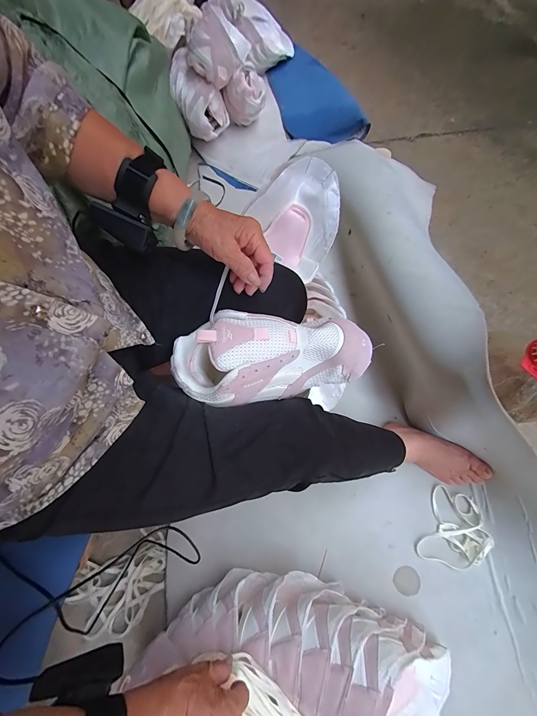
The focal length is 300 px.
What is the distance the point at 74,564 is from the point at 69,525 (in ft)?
0.344

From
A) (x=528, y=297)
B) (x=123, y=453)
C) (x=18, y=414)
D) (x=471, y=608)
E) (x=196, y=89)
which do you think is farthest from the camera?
(x=196, y=89)

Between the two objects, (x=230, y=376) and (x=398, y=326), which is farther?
(x=398, y=326)

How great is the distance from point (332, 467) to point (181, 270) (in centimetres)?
33.3

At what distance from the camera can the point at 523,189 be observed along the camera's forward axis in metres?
1.016

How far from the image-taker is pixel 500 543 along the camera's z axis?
1.934 feet

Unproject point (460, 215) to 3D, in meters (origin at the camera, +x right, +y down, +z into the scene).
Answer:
(0.620, -0.461, 0.970)

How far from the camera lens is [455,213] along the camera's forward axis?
3.181 feet

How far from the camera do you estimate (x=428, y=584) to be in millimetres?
572

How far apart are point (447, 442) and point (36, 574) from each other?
69.5 cm

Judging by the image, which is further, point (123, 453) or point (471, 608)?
point (471, 608)

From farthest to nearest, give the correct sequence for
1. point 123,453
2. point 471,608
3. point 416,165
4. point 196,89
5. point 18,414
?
point 416,165
point 196,89
point 471,608
point 123,453
point 18,414

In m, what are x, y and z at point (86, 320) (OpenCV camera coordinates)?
(-0.136, -0.028, 0.225)

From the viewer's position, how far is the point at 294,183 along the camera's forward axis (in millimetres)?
517

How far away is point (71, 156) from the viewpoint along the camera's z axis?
300 millimetres

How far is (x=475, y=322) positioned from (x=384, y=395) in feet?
0.855

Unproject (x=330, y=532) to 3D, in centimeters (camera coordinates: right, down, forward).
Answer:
(12.4, 35.0, 60.1)

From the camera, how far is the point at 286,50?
47.04 inches

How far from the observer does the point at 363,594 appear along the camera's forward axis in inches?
22.11

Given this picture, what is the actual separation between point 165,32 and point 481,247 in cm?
125.0

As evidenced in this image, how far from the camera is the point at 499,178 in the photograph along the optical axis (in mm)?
1016

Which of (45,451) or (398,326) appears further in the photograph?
(398,326)

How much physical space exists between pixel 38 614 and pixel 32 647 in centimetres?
2.7
